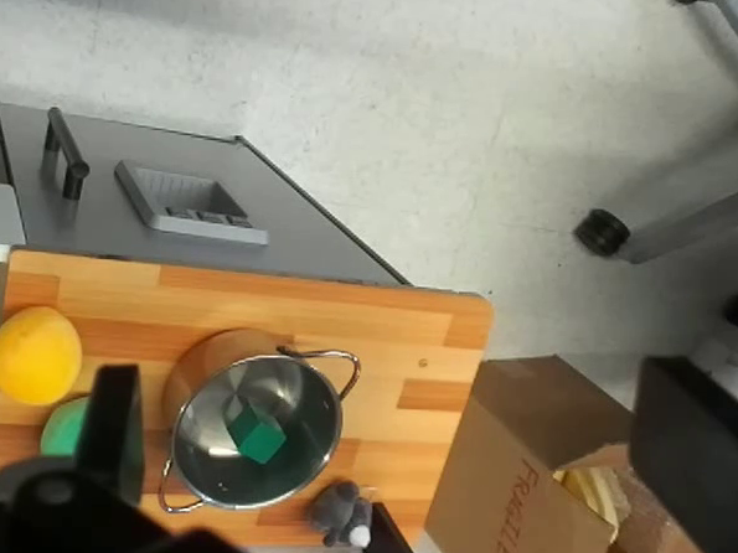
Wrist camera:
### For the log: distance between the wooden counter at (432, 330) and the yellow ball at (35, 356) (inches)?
roughly 13.1in

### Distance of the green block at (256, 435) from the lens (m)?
roughly 0.706m

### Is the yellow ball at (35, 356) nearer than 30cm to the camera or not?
no

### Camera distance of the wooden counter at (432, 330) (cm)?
roughly 76.5cm

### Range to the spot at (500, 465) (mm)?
roughly 1313mm

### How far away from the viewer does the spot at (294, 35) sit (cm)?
roughly 120.2cm

